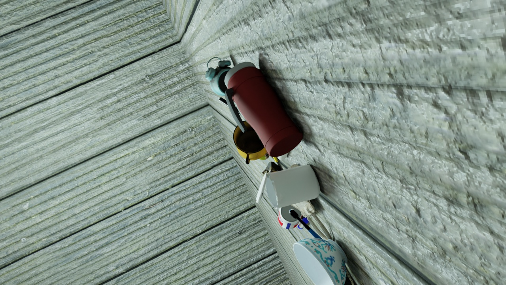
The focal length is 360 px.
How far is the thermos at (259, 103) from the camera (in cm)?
73.9
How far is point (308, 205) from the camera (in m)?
0.881
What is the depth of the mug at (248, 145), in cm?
106.0
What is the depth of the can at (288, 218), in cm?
112.3
